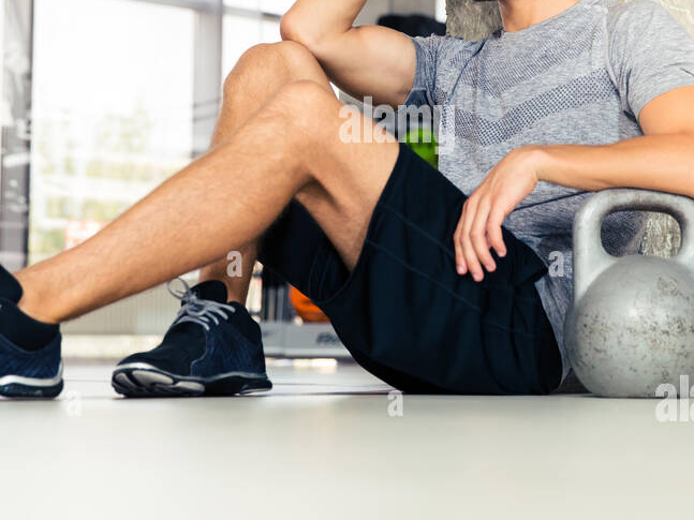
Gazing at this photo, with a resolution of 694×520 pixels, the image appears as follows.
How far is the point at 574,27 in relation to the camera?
6.82 feet

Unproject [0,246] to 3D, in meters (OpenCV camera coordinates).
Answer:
(-1.86, -0.08, 6.91)

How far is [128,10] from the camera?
7.44 metres

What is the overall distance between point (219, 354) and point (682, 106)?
2.57 ft

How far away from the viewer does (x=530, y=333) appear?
6.44ft

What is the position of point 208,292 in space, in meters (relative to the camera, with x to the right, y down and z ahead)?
(-0.21, 0.05, 1.94)

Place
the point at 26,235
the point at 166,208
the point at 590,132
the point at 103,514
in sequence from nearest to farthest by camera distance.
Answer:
1. the point at 103,514
2. the point at 166,208
3. the point at 590,132
4. the point at 26,235

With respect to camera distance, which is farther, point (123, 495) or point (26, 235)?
point (26, 235)

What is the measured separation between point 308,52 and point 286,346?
146 inches

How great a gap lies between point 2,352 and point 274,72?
2.14ft

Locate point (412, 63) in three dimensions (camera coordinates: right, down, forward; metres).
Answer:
(0.12, -0.35, 2.25)

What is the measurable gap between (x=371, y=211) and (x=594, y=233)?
1.10ft

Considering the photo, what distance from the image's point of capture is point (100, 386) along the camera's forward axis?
2527mm

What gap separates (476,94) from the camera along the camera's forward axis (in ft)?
7.05

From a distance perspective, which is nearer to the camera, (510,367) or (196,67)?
(510,367)

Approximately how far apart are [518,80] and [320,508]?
134 cm

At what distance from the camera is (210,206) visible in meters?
1.71

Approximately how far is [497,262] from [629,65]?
0.37 meters

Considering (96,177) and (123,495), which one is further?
(96,177)

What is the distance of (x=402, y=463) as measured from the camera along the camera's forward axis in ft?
3.69

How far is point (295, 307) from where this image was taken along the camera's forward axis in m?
5.75

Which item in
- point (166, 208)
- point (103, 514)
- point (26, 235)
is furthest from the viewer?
point (26, 235)

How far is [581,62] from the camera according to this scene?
6.62 ft
